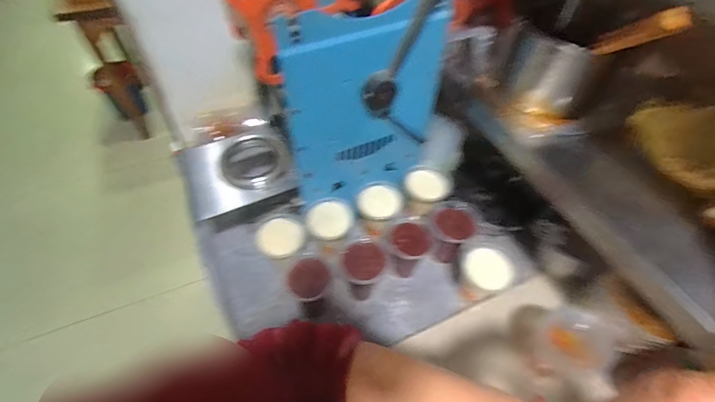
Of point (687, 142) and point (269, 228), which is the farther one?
point (269, 228)

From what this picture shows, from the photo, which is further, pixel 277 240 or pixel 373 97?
pixel 277 240

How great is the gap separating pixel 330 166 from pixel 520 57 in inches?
13.74

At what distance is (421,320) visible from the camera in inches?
27.05

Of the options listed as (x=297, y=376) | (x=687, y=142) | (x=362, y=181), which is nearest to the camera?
(x=297, y=376)

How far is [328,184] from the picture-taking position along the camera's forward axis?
26.16 inches

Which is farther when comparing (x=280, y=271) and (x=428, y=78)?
(x=280, y=271)

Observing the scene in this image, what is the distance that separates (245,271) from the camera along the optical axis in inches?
28.32

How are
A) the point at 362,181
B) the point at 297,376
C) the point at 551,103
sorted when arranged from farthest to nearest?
the point at 362,181, the point at 551,103, the point at 297,376

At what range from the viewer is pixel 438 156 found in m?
0.757

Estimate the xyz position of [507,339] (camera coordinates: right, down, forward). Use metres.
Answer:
(0.261, 0.242, 0.637)

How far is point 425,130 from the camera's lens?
0.679 meters

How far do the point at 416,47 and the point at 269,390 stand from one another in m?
0.470

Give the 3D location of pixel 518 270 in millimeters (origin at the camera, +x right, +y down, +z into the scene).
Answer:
(323, 139, 734)

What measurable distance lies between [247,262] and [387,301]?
0.923ft

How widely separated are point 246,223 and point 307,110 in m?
0.308

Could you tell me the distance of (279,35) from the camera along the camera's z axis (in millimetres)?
424

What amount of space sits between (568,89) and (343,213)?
1.351 feet

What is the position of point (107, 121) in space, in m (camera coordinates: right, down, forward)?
(-1.148, -0.366, 1.682)

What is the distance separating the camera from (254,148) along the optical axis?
0.728 meters

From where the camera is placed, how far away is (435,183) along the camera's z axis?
70.9 cm

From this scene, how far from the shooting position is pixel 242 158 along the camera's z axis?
0.718 m

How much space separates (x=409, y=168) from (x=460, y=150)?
13.4cm
